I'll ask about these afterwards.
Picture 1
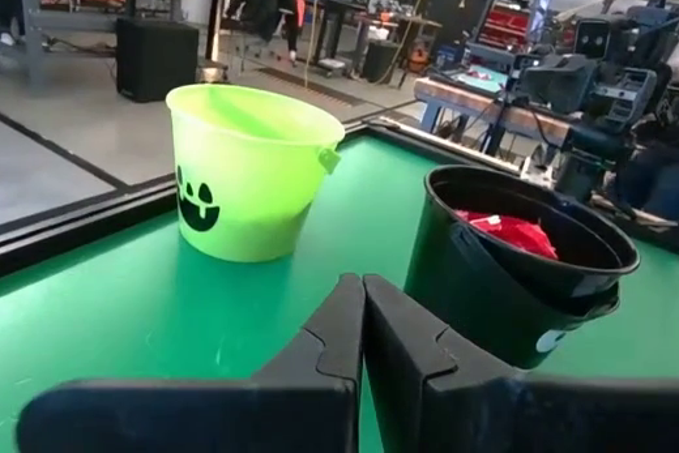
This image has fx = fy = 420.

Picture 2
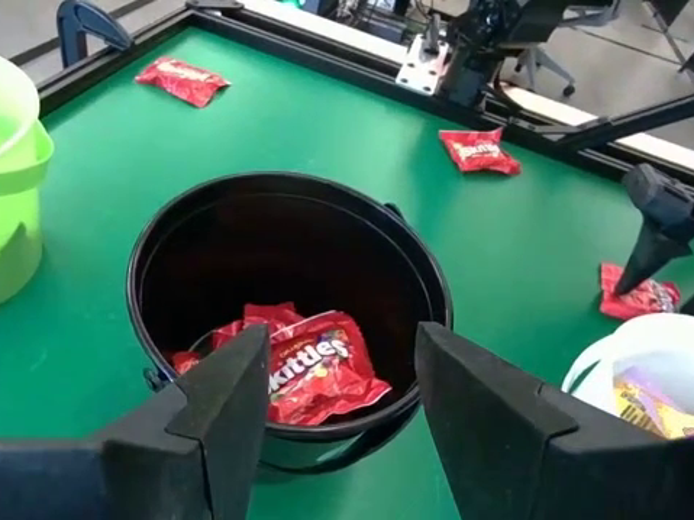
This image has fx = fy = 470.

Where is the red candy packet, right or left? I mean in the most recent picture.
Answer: left
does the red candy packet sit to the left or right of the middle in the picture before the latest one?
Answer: right
